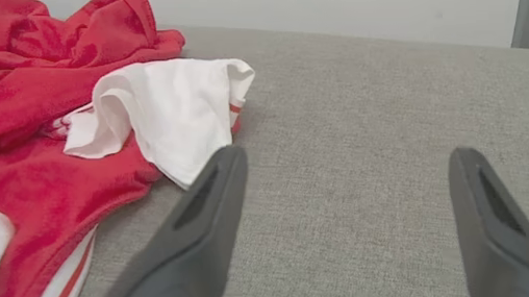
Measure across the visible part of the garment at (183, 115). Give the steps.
Real span ≈ 7.5 cm
Edge pixels: (92, 89), (233, 130)
Span in the image = √((233 − 92)² + (130 − 89)²) = 147 px
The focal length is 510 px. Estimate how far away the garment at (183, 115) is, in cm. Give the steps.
Distance from the camera = focal length × real span ÷ span in the image = 510 × 7.5 ÷ 147 = 26.0 cm
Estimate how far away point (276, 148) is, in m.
0.308
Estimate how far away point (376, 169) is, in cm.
29.4
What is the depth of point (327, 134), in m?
0.321
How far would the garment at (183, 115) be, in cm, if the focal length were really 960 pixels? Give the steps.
Distance from the camera = focal length × real span ÷ span in the image = 960 × 7.5 ÷ 147 = 49.0 cm
